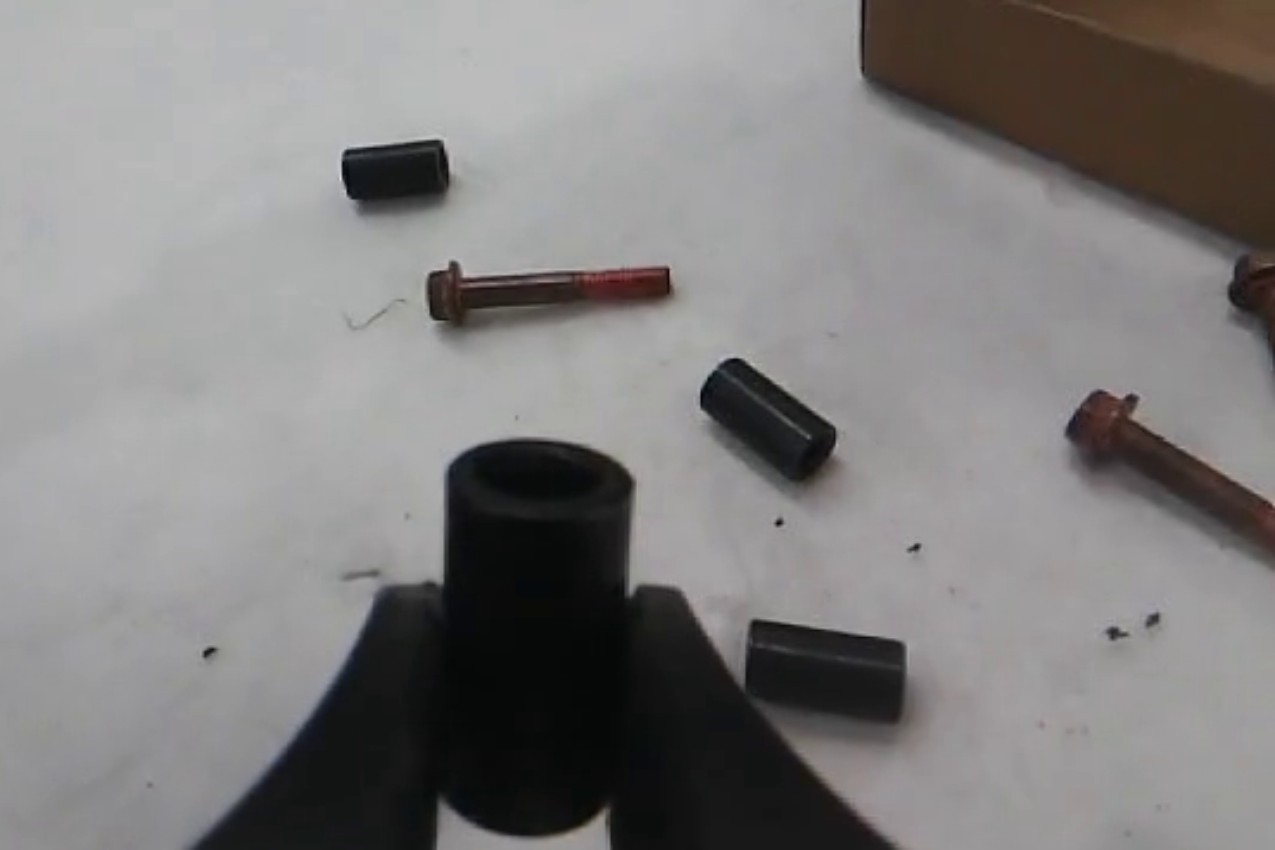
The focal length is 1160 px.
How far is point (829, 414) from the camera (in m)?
0.315
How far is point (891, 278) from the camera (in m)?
0.339
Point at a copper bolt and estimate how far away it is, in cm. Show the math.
Location: (454, 295)
Edges: (428, 293), (670, 293)
Span in the image = 670 − 428 = 242 px
Real span ≈ 7.2 cm
Depth = focal length × real span ÷ span in the image = 1160 × 7.2 ÷ 242 = 34.5 cm
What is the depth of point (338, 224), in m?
0.394
